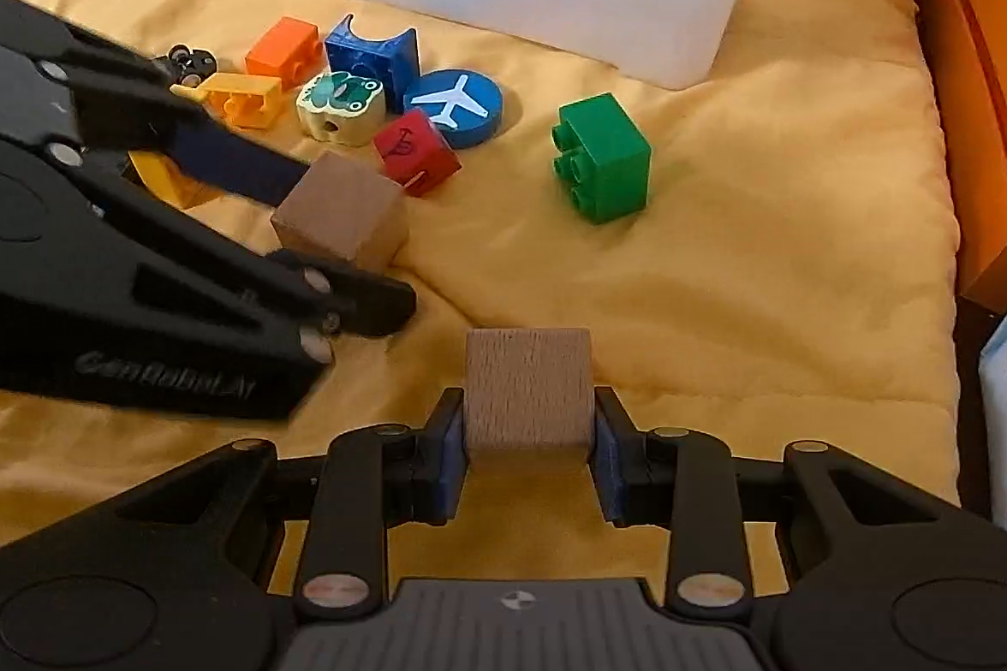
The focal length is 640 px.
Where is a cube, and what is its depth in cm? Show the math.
Location: (341, 211)
Opposite edges: (290, 193), (406, 225)
Size in pixels = √((406 − 290)² + (225 − 193)²) = 120 px
Physical size ≈ 3.5 cm
Depth = focal length × physical size ÷ size in pixels = 640 × 3.5 ÷ 120 = 18.7 cm
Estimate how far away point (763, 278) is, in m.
0.195
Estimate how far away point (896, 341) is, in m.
0.183
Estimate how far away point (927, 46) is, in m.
0.328
